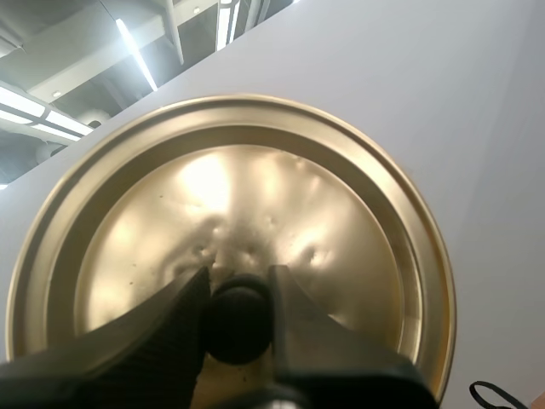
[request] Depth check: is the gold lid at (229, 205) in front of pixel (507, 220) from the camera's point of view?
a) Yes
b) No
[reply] a) Yes
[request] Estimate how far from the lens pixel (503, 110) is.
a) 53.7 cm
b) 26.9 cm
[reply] a) 53.7 cm
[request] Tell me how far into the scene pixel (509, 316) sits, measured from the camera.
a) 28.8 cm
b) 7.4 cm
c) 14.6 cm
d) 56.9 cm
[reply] d) 56.9 cm
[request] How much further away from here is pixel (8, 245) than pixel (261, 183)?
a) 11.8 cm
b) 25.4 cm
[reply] b) 25.4 cm
